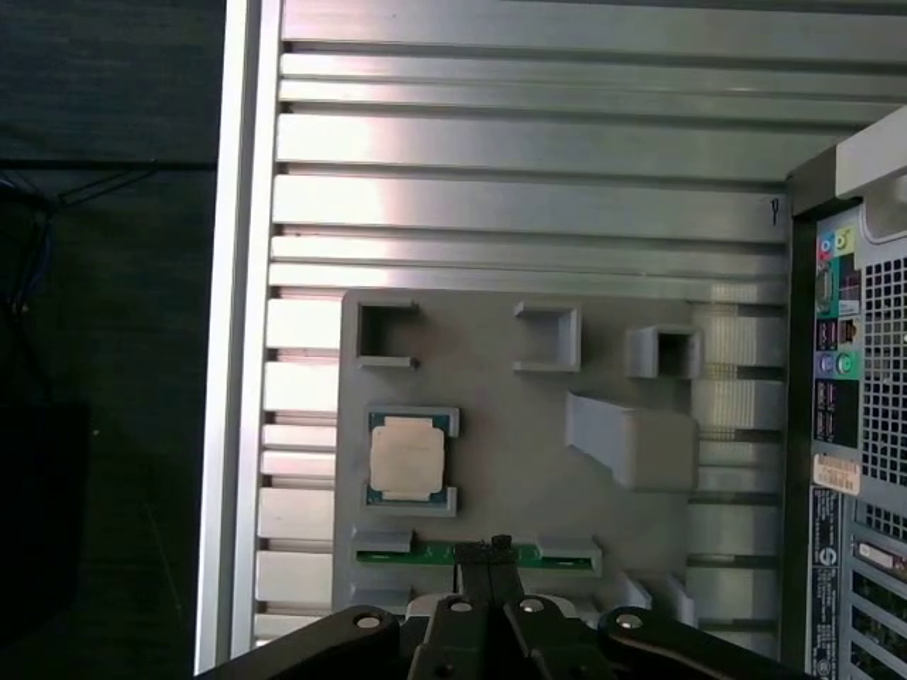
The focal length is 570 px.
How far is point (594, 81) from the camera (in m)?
0.361
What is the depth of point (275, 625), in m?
0.351
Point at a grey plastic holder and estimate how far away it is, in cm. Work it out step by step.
Position in the image: (644, 445)
Opposite edges: (623, 485), (636, 408)
Apparent size = √((636 - 623)² + (485 - 408)²) = 78 px
Real size ≈ 2.9 cm
Depth = focal length · real size / apparent size = 570 · 2.9 / 78 = 21.2 cm
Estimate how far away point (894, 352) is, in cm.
27.5
